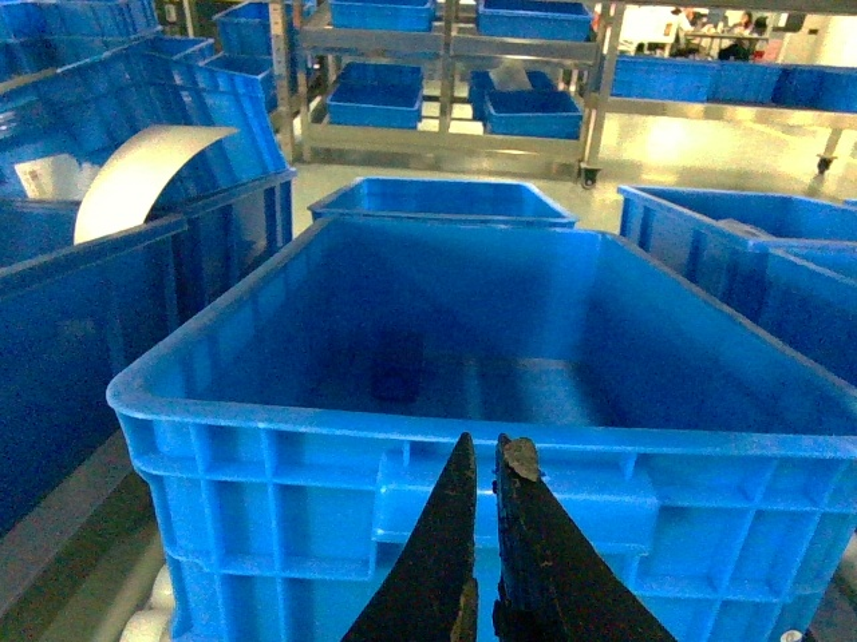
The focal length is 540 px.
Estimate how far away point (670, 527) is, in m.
0.219
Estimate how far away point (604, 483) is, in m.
0.200
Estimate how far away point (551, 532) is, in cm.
7.4
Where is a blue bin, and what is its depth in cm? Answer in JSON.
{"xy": [457, 201], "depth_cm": 101.0}
